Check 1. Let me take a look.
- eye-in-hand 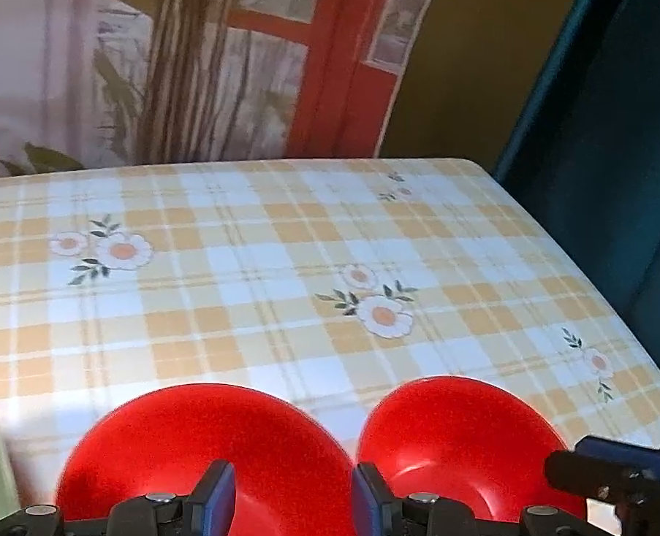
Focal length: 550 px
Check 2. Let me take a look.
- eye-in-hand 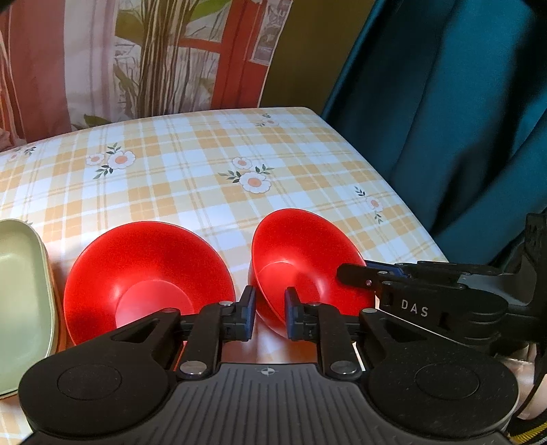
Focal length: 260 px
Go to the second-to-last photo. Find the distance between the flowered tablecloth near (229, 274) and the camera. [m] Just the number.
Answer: 0.358
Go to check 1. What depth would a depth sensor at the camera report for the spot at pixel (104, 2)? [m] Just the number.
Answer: 0.397
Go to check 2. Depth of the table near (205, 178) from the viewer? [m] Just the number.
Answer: 0.301
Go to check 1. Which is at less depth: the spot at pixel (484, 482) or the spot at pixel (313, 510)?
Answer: spot at pixel (313, 510)
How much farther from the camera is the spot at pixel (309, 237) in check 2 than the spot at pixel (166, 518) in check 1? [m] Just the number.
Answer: 0.135
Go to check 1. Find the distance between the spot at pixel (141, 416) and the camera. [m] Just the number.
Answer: 0.206
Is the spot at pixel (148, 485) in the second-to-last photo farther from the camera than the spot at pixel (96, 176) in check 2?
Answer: no
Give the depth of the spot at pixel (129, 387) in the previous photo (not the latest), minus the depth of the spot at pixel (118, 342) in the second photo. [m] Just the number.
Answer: 0.208
